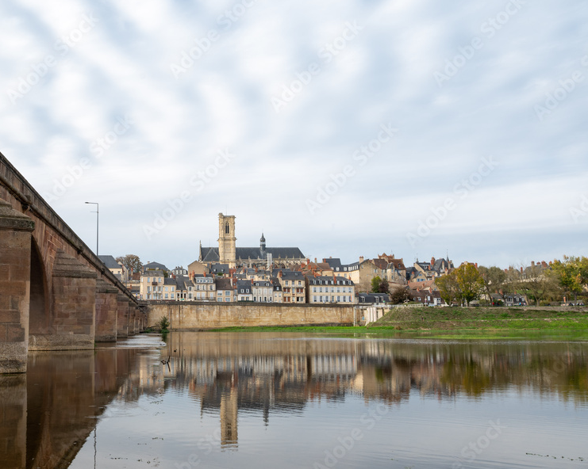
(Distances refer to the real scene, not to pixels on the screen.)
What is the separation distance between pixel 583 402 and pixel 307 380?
7.45 meters

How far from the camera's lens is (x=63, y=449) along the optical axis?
724cm

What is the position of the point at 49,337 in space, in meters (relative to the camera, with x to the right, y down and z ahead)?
(-11.29, 4.75, 27.68)

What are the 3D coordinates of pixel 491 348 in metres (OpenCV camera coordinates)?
(11.73, 6.80, 37.06)

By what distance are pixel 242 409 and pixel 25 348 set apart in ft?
22.1

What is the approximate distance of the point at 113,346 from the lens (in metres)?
32.7

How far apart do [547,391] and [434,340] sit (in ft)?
118

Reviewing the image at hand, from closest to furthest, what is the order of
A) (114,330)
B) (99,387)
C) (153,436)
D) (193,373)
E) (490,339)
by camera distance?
(153,436), (99,387), (193,373), (114,330), (490,339)

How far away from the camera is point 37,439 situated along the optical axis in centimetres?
773

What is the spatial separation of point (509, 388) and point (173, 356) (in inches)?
635

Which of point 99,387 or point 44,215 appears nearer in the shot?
point 99,387

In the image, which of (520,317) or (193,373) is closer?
(193,373)

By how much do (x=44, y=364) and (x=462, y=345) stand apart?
28.3m

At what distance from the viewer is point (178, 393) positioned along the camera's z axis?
13.9m

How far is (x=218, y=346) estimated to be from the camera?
133ft

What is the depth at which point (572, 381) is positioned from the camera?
57.7 ft

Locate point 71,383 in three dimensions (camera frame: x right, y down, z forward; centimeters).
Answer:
(-538, 361, 1447)

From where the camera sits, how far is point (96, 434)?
8335mm

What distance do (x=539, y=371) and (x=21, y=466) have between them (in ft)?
59.5

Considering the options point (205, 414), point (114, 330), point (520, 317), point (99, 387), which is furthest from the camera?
point (520, 317)

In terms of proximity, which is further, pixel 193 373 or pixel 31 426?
pixel 193 373

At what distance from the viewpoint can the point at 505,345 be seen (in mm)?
39807

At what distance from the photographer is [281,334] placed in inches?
2833
